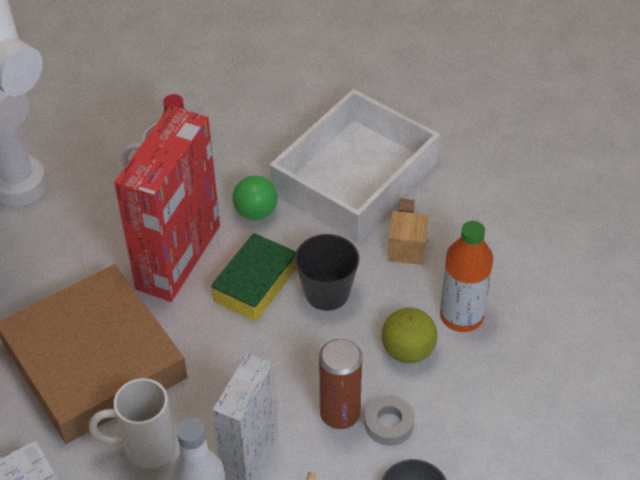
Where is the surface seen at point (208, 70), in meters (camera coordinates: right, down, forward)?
(-0.184, -0.280, 2.029)

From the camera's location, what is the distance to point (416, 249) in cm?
173.4

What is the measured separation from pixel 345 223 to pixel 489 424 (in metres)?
0.371

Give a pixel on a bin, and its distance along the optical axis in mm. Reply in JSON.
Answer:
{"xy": [354, 164], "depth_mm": 1884}

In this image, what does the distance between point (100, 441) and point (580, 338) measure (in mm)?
656

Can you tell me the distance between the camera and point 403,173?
5.907 ft

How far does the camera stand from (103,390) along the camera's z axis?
5.140 feet

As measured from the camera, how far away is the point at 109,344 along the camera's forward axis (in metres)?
1.613

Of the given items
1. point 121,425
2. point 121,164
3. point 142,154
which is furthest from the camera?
point 121,164

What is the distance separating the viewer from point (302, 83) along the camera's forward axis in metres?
2.007

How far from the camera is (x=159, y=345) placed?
5.287ft

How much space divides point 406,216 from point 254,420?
1.417 feet

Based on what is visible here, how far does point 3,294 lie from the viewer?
1.729 m

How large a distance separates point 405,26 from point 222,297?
0.663 metres

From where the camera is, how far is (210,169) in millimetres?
1702

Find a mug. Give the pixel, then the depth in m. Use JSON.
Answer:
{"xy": [144, 436], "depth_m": 1.488}

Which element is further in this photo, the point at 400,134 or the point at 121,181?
the point at 400,134

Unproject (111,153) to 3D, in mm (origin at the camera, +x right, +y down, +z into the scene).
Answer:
(-324, -134, 1907)

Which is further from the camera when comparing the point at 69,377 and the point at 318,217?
the point at 318,217
